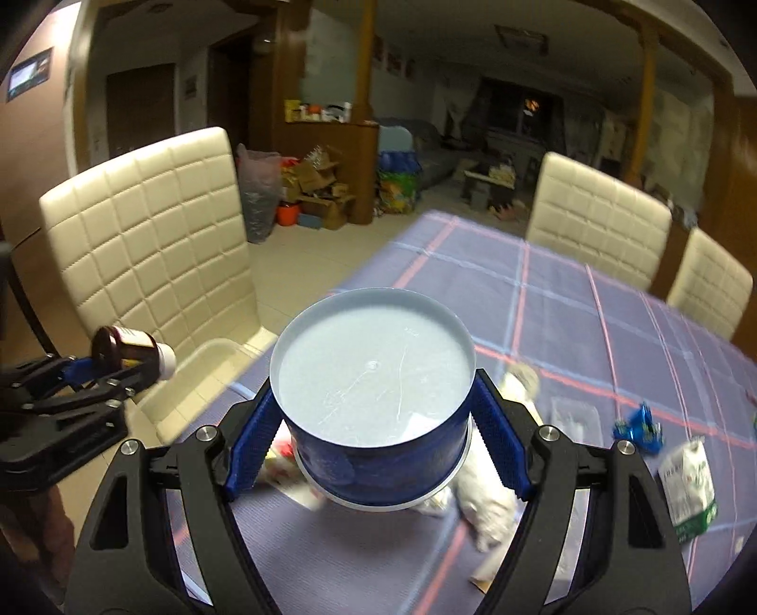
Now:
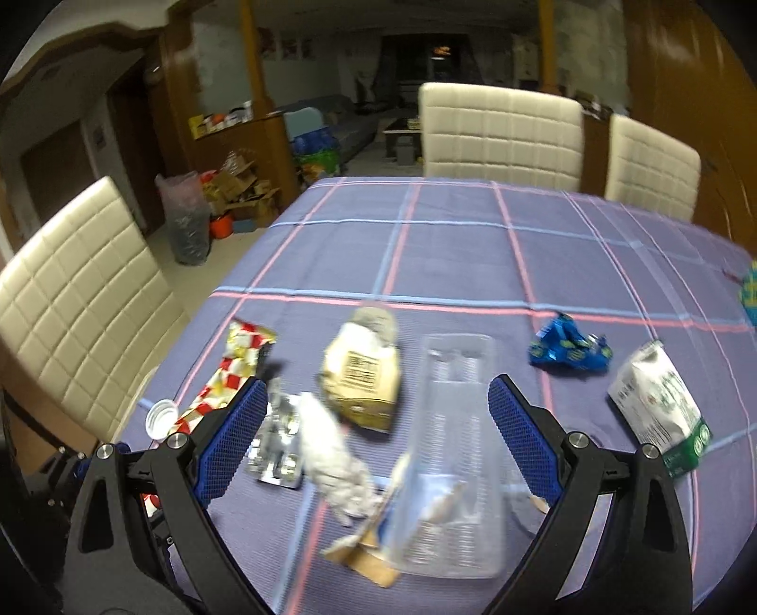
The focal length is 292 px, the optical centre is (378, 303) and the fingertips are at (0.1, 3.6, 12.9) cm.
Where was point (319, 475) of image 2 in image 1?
[492, 505]
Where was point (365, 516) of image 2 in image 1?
[499, 542]
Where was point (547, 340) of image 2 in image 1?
[633, 421]
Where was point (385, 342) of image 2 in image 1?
[530, 396]
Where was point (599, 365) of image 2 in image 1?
[656, 449]
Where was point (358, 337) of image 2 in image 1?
[518, 388]
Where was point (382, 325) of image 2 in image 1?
[528, 382]
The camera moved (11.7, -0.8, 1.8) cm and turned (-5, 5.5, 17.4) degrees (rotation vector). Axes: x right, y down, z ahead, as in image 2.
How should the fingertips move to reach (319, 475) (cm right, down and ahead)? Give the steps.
Match in image 1: (492, 505)
Lens distortion: too large to triangulate
Depth ≈ 13.6 cm
Right of the camera ≈ -3.2 cm
Down from the camera ≈ 9.3 cm
Offset = (right, down, depth) - fingertips = (-3.2, 9.3, 13.6) - (0.1, 3.6, 12.9) = (-3.3, 5.7, 0.7) cm
Between the fingers? no
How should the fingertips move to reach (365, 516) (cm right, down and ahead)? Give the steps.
Match in image 1: (499, 542)
Lens distortion: too large to triangulate
Depth ≈ 13.9 cm
Right of the camera ≈ -0.7 cm
Down from the camera ≈ 12.6 cm
Offset = (right, down, depth) - fingertips = (-0.7, 12.6, 13.9) - (0.1, 3.6, 12.9) = (-0.8, 9.0, 1.0) cm
Between the fingers? no
